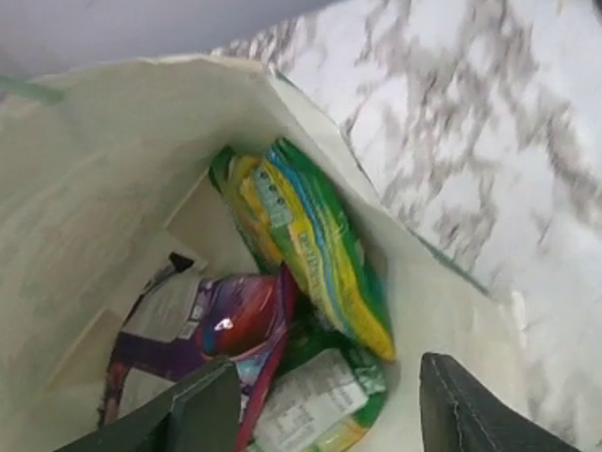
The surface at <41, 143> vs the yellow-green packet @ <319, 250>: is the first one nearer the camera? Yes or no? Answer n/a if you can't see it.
yes
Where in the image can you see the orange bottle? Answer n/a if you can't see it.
n/a
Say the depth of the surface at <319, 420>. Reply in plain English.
Around 13.4 inches.
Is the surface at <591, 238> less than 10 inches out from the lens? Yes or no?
no
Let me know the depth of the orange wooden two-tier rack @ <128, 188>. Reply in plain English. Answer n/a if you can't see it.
n/a
